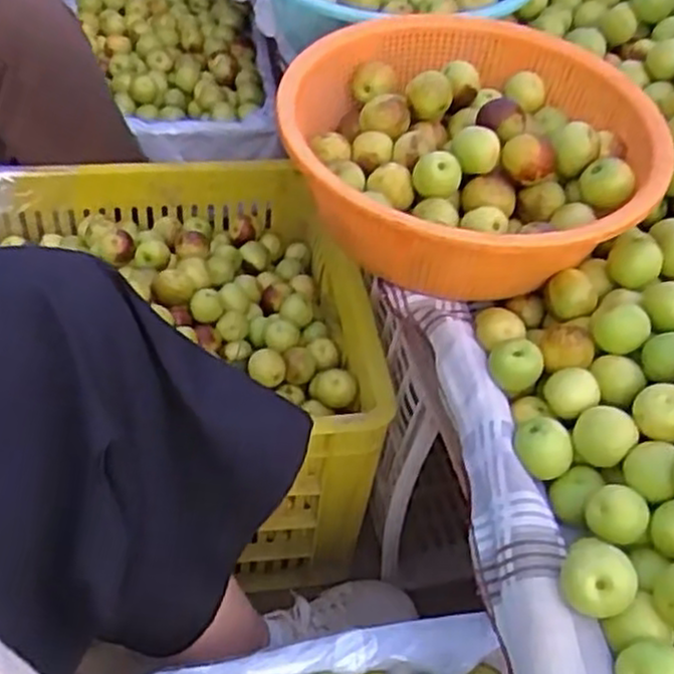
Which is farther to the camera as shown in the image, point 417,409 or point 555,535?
point 417,409

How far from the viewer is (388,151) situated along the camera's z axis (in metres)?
0.577

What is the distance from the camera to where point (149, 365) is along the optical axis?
453mm

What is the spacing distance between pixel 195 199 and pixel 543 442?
0.532 m

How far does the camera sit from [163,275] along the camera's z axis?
729mm

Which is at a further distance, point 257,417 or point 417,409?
point 417,409

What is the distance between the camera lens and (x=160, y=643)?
0.565m

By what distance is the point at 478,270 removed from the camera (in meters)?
0.502

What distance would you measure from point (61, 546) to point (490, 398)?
261 millimetres

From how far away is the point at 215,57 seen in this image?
3.560 feet

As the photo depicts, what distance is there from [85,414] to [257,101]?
71.1cm

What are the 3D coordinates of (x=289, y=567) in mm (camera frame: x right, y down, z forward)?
(-48, 233, 794)

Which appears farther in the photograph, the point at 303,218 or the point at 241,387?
the point at 303,218

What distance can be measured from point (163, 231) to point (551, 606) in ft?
1.827

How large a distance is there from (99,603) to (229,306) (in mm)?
378

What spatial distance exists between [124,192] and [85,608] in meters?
0.532

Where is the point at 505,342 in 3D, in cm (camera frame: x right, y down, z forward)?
(10.5, 0.3, 49.9)

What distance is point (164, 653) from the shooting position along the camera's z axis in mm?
569

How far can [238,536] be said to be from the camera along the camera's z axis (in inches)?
22.02

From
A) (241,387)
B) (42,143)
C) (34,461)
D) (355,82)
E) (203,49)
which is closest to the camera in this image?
(34,461)

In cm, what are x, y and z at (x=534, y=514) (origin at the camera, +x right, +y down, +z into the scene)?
(10.8, 9.8, 43.5)

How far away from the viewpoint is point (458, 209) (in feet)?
1.825

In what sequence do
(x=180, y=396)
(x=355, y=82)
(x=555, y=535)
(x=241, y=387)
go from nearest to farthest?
(x=555, y=535) → (x=180, y=396) → (x=241, y=387) → (x=355, y=82)
